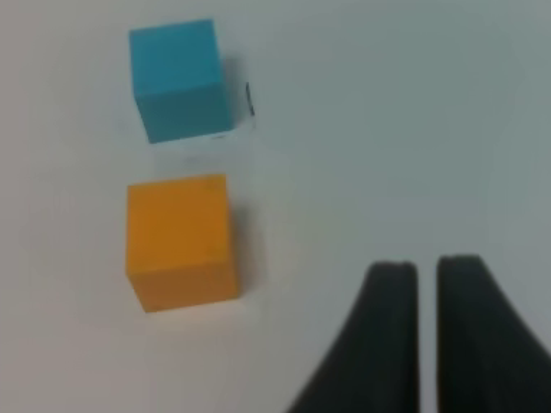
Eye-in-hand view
To tow the matte blue cube @ (177, 74) further from the centre of the photo, which side of it should the rope be tied to, left or right? Answer: left
Which way, left or right, should a helper shove the orange cube @ (180, 262), as seen by the camera, so the gap between it and the gripper shrinks? Answer: right
Would a small leftward step of the gripper, as seen by the wrist camera, shrink its side-to-side gap to the orange cube @ (180, 262)? Answer: yes
